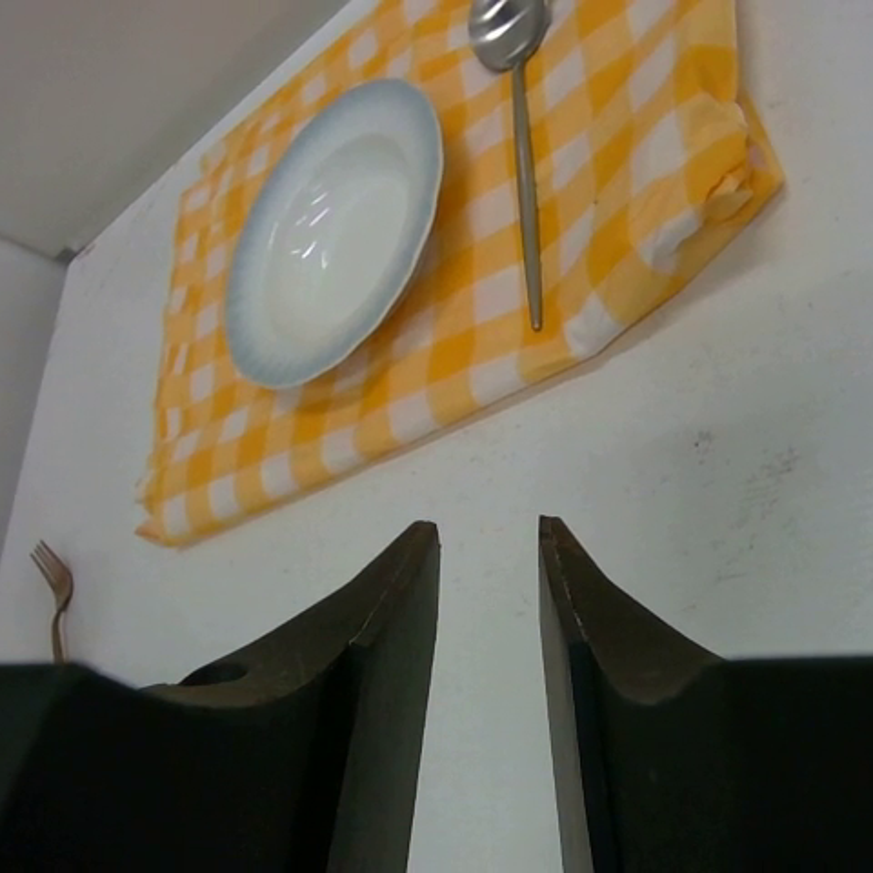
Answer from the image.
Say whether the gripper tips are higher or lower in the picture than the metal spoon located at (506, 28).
The gripper tips are lower in the picture.
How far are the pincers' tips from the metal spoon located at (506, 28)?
12.6 inches away.
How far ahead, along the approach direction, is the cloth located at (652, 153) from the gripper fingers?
6.6 inches or so.
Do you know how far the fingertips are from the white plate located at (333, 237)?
approx 12.7 inches
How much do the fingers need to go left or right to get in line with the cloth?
2.2 inches to the right or so.
